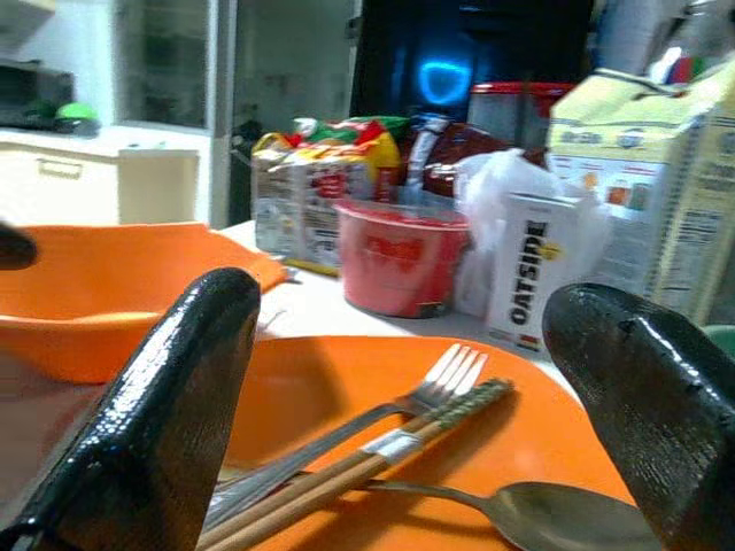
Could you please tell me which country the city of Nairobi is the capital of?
Nairobi is the capital of Kenya.

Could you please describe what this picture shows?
A black two-fingered gripper is held over an orange surface with cutlery and chopsticks on it, with various food packages and containers on a white surface behind.

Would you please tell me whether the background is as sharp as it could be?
No, the background looks somewhat blurry.

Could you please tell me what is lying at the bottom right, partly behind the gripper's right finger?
It is a metal spoon.

Estimate the extra distance from the camera to the point at <679, 168> compared with the point at <4, 378>. A rough figure will do.
Approximately 91 millimeters.

